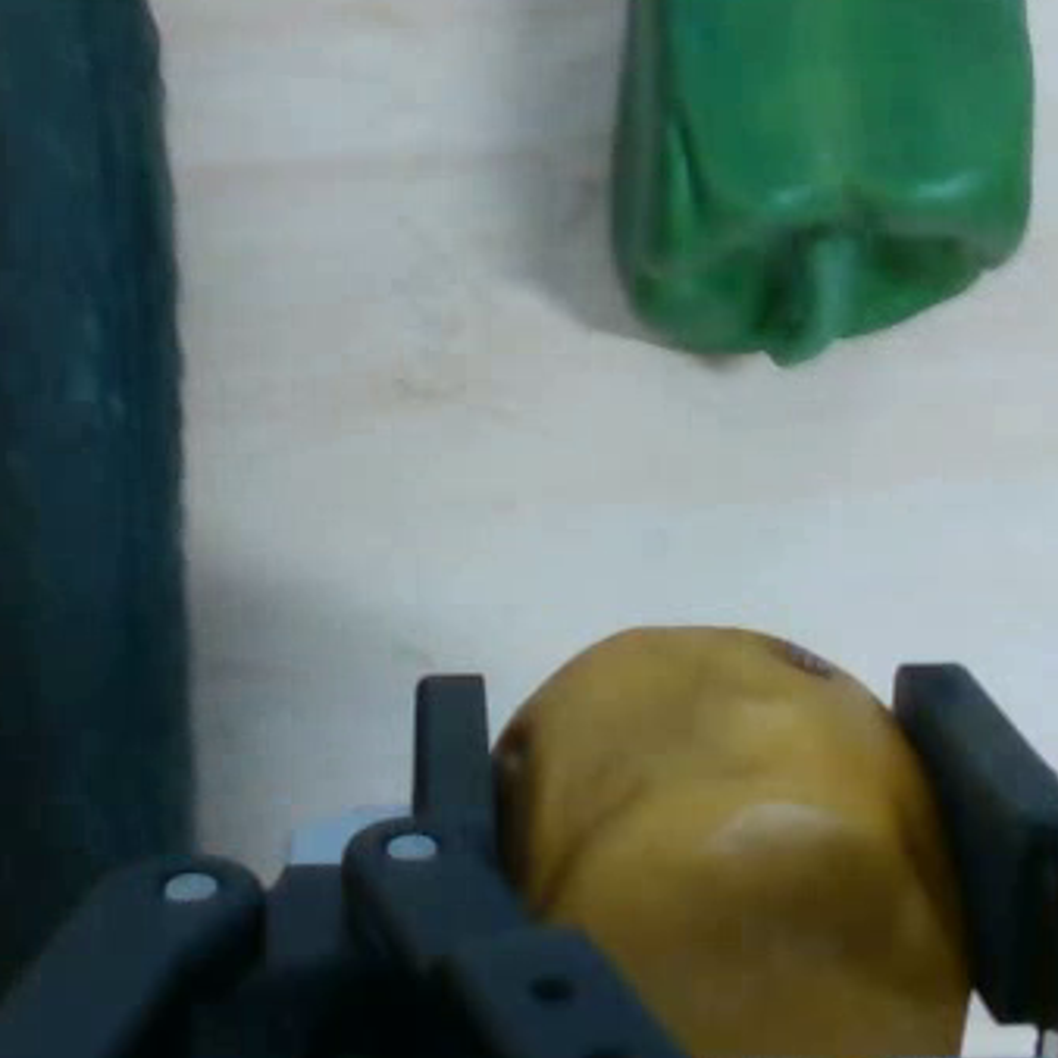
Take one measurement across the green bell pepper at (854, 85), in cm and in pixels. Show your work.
True span ≈ 6.4 cm
Edges: (620, 79), (1033, 91)
Span in the image = √((1033 - 620)² + (91 - 79)²) = 413 px
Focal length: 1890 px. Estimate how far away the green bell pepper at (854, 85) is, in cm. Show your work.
Depth = focal length · true span / span in the image = 1890 · 6.4 / 413 = 29.3 cm
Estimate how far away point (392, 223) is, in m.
0.341
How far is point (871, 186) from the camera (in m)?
0.283
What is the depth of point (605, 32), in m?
0.349
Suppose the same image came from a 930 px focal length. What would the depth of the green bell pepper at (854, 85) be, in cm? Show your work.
Depth = focal length · true span / span in the image = 930 · 6.4 / 413 = 14.4 cm
